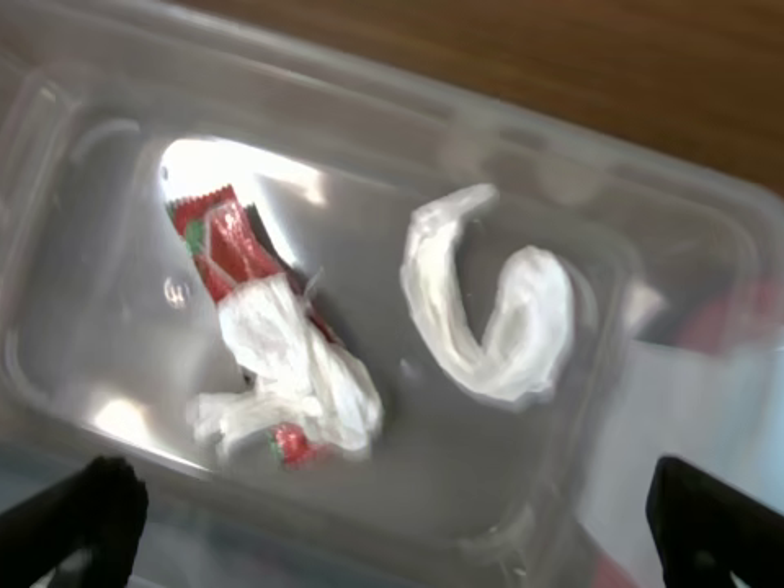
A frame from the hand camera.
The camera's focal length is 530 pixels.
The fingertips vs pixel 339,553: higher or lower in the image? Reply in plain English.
The fingertips are higher in the image.
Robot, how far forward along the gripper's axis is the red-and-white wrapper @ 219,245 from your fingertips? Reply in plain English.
In the gripper's forward direction, the gap from the tips to the red-and-white wrapper @ 219,245 measures 153 mm.
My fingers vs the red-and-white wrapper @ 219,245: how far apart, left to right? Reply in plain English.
To be in line with the red-and-white wrapper @ 219,245, the fingertips should slide 79 mm to the left.
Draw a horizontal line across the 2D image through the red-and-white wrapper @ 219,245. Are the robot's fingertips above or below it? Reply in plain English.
The robot's fingertips appear below the red-and-white wrapper @ 219,245 in the 2D image.
